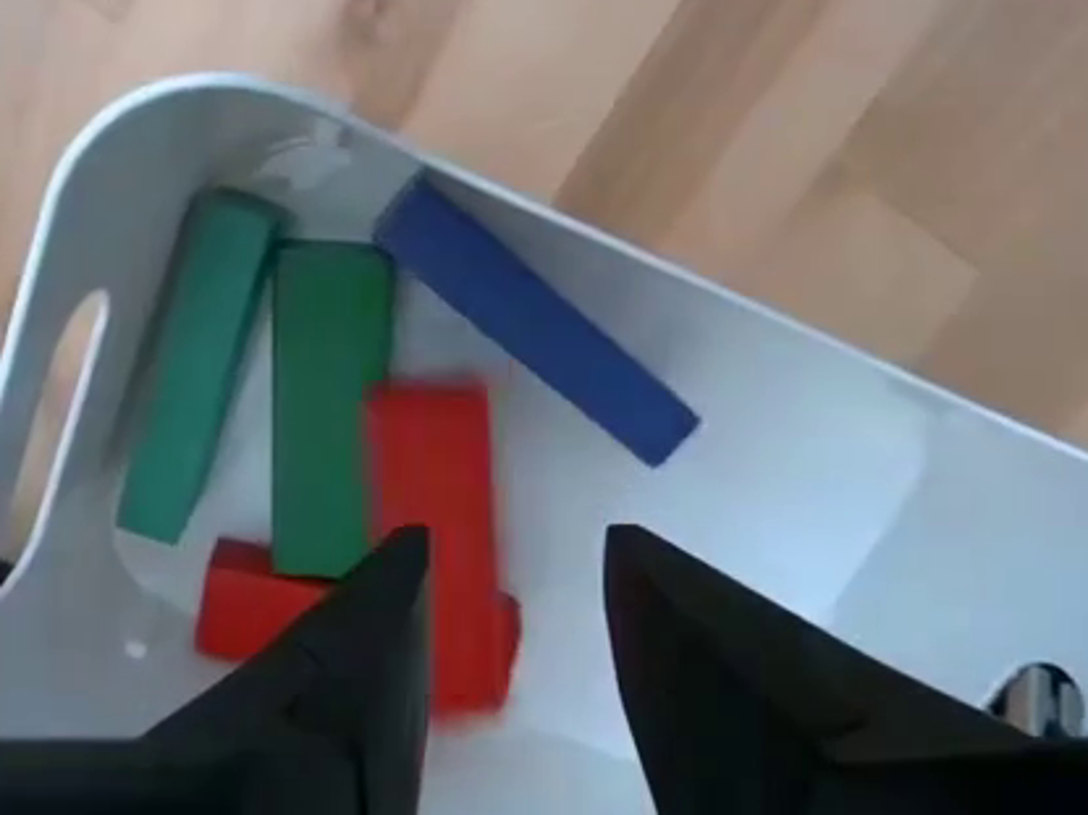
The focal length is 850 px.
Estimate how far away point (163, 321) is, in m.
0.17
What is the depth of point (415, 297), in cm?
18.9
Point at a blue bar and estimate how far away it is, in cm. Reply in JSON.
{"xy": [530, 321], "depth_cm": 16.3}
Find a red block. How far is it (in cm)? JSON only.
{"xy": [431, 462], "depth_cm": 18.2}
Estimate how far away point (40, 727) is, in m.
0.16
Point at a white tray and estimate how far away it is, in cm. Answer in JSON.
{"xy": [819, 462], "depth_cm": 20.8}
